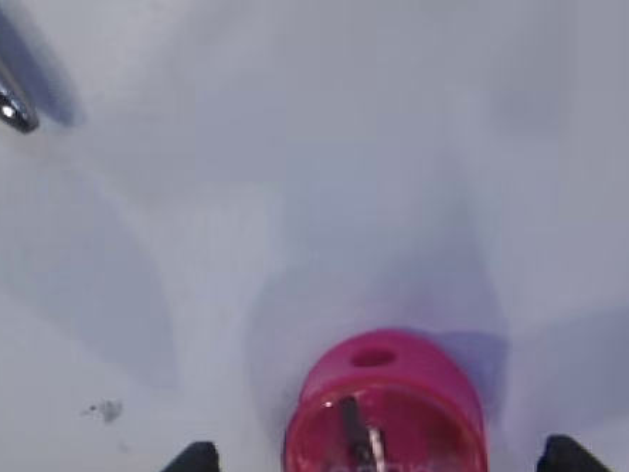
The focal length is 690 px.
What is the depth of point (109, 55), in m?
0.12
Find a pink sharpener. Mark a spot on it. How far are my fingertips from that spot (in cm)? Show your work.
Where the fingertips would meet: pixel (373, 458), depth: about 12.1 cm
Pink sharpener: pixel (384, 467), depth: about 12.2 cm
Ahead = object depth - fingertip depth = 12.2 - 12.1 = 0.1 cm
Right of the fingertips: about 0.2 cm
Down from the fingertips: about 0.2 cm
Total distance = sqrt(ahead^2 + right^2 + down^2) = sqrt(0.1^2 + 0.2^2 + 0.2^2) = 0.3 cm
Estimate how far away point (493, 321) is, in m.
0.13
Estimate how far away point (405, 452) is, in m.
0.12
